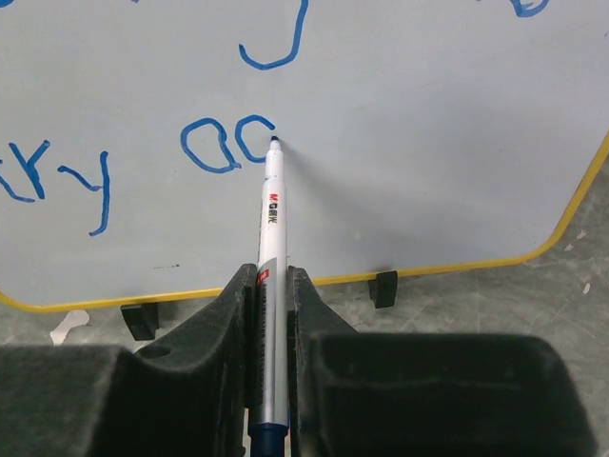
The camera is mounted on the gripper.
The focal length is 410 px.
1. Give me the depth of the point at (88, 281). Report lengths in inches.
It's roughly 9.4 inches from the lens.
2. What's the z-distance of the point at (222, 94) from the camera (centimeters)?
Close to 17.4 centimeters.
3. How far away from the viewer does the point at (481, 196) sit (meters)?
Maybe 0.233 meters.
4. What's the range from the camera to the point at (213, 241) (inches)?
Depth: 9.1 inches.
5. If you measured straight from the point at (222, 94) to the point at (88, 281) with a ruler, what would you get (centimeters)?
~14.3 centimeters
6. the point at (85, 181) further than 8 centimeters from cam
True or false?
True.
